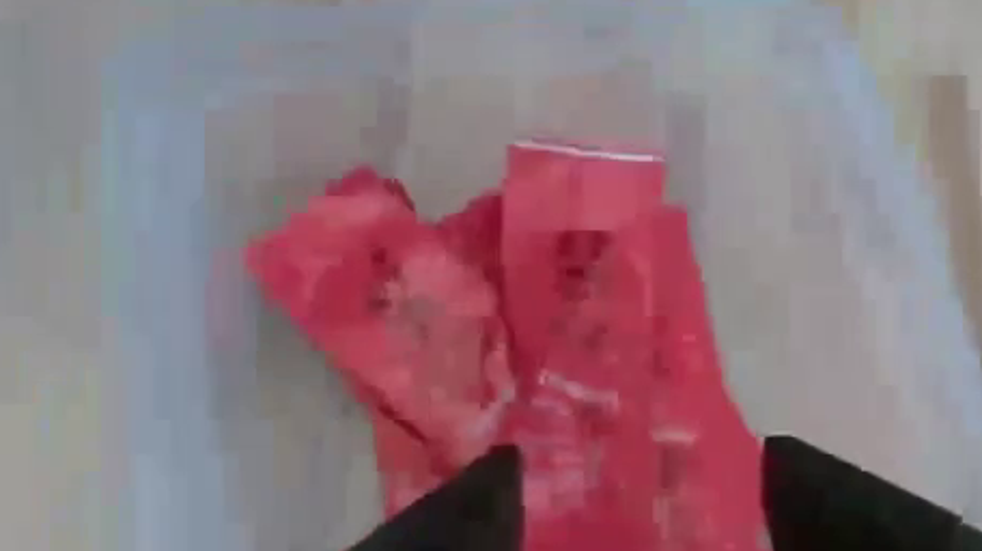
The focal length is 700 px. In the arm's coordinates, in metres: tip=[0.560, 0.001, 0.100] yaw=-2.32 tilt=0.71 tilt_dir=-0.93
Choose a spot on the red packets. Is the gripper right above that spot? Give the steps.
Red packets: at (543, 446)
Where the gripper would land: (582, 529)
Offset right in the picture ~ -0.011 m
Offset up in the picture ~ 0.022 m
Picture right, in the arm's axes = (cos(yaw), sin(yaw)) = (cos(-2.32), sin(-2.32)) = (-0.681, -0.732)
Picture up, in the arm's axes = (-sin(yaw), cos(yaw)) = (0.732, -0.681)
Move = offset right * picture right + offset up * picture up = -0.011 * (-0.681, -0.732) + 0.022 * (0.732, -0.681) = (0.024, -0.007) m
Goal = tip + move = (0.560, 0.001) + (0.024, -0.007) = (0.584, -0.006) m
Length of the move = sqrt(0.024**2 + (-0.007)**2) = 0.025 m
Lined up (within 0.02 m)? 0.025 >= 0.02, so no
